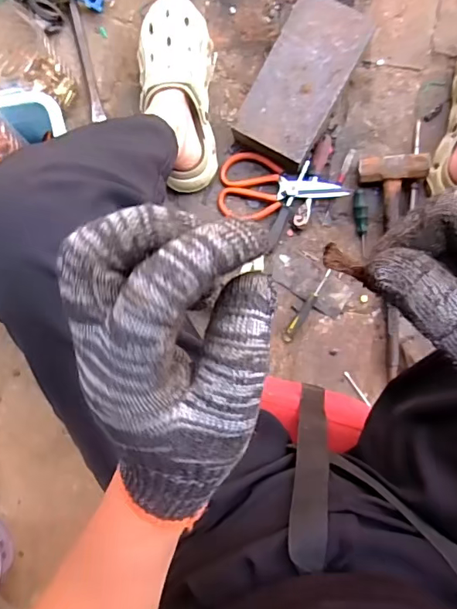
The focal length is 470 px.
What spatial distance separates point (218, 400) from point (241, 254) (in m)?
0.060

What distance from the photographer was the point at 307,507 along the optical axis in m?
0.390

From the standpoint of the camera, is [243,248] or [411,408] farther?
[411,408]

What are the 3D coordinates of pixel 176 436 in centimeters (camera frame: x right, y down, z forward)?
(-2.1, 5.3, 18.8)

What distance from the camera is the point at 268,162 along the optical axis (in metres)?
0.756

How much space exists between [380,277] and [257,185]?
1.934ft

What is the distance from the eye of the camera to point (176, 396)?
7.30 inches

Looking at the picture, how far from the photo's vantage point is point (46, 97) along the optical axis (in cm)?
63.2

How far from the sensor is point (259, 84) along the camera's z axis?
0.706m

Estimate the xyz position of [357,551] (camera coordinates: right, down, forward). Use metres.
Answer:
(0.101, 0.194, 0.365)

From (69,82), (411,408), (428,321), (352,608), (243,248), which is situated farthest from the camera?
(69,82)

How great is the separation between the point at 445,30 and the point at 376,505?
68.8 centimetres

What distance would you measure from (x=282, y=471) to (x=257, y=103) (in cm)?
52.2

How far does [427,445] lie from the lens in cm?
40.4

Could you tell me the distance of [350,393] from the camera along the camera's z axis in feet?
2.504

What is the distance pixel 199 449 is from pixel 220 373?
34 mm

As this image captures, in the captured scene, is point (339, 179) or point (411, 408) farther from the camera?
point (339, 179)

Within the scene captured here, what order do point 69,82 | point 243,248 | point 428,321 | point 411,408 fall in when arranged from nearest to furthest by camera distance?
point 243,248 → point 428,321 → point 411,408 → point 69,82

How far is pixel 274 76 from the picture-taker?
2.304 feet

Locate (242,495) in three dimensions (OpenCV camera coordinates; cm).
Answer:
(1.2, 17.1, 41.7)

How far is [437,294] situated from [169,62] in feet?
2.007

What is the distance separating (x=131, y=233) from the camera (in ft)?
0.580

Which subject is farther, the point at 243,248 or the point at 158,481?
the point at 158,481
